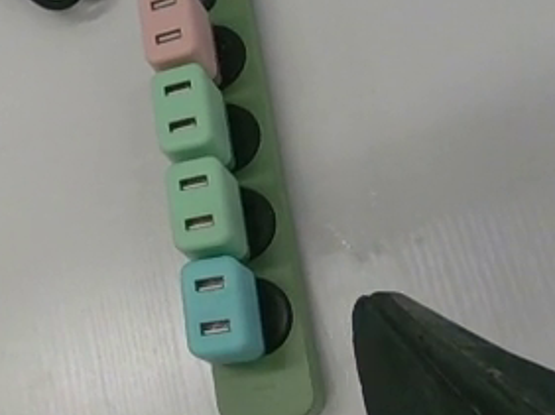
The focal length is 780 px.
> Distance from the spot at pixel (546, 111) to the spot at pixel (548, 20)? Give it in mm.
It's about 47 mm.
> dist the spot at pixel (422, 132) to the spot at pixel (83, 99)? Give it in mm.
They're about 187 mm apart.
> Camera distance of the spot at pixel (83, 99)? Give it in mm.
Approximately 435 mm.
